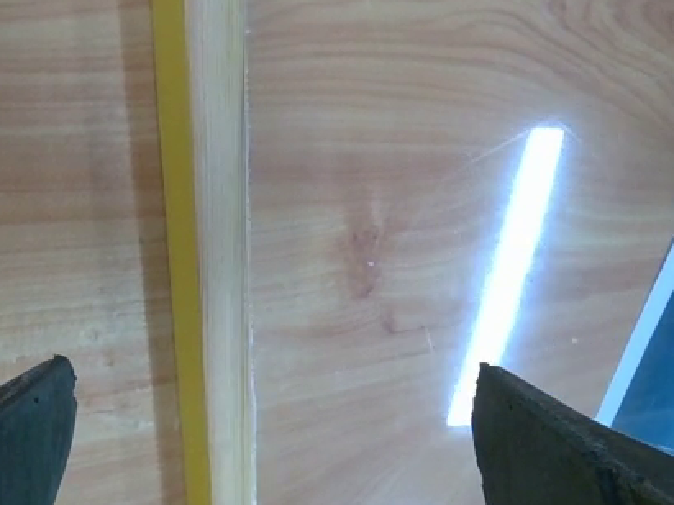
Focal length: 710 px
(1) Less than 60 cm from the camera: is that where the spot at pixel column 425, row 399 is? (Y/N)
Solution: Y
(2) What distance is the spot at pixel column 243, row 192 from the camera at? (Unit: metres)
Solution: 0.202 m
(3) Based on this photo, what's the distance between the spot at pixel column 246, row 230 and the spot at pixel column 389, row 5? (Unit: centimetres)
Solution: 7.9 cm
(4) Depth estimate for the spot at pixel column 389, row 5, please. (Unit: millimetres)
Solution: 216 mm
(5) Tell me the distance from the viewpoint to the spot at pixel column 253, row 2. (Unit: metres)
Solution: 0.188 m
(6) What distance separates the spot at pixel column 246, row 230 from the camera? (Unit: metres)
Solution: 0.206 m
